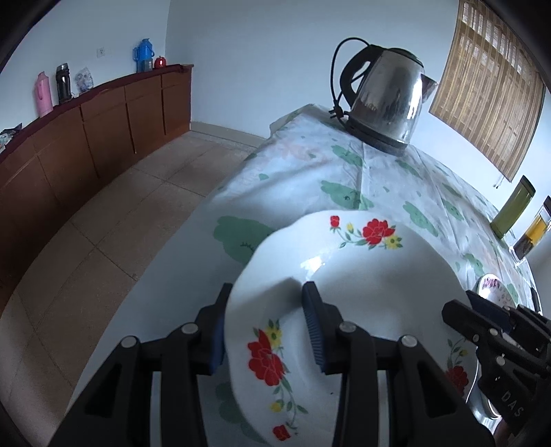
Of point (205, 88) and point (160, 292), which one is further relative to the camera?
point (205, 88)

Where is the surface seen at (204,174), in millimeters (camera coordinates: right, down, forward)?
(-494, -462, 1511)

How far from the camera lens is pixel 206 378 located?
9.5 centimetres

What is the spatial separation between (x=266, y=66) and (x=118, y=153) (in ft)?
4.579

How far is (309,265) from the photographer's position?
0.135m

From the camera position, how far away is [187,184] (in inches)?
55.39

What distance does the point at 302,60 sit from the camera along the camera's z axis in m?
1.204

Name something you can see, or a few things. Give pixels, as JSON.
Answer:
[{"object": "glass jar", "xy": [534, 230]}, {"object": "green bottle", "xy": [513, 206]}, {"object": "wooden sideboard", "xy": [86, 138]}]

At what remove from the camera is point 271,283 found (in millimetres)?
113

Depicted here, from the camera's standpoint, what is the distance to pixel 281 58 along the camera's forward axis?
1239 mm

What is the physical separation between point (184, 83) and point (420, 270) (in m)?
2.251

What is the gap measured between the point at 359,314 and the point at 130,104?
184.8 centimetres

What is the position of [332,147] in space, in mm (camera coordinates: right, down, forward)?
(105, -145, 316)

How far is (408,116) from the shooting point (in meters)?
0.325

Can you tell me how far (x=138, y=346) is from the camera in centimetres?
6.0

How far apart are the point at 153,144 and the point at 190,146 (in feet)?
1.206

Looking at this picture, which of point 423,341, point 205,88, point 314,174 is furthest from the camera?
point 205,88

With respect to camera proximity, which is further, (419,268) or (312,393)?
(419,268)
